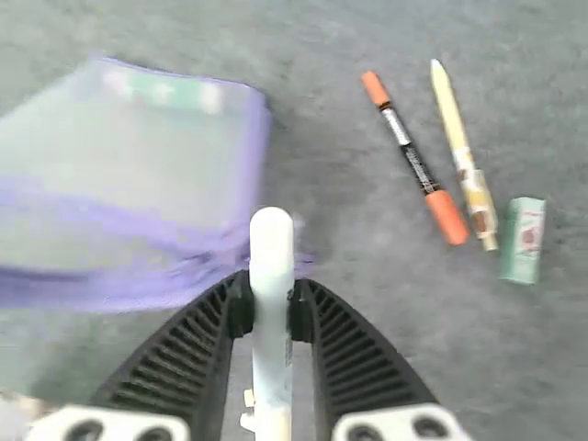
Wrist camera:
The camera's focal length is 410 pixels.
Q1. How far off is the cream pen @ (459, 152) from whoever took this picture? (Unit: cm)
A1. Around 30.0 centimetres

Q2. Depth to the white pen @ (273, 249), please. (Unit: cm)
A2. Around 11.9 centimetres

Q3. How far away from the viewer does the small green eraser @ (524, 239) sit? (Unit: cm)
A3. Around 28.7 centimetres

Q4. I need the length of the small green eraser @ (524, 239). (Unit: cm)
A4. Around 6.0 centimetres

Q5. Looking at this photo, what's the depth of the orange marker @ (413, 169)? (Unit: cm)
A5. Around 30.4 centimetres

